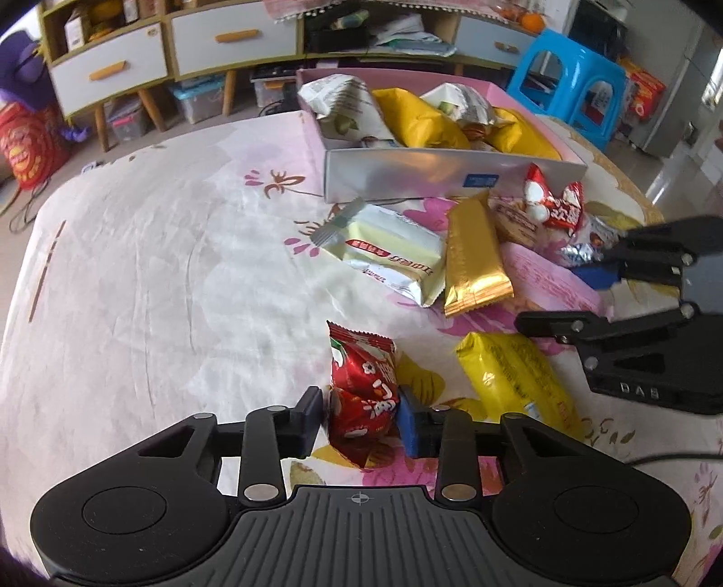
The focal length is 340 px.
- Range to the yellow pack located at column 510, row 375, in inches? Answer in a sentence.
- Its depth is about 5.9 in.
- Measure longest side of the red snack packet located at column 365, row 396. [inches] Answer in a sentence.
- That's around 2.3 in.
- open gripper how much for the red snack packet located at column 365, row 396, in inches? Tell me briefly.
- About 1.1 in, judging by the image.
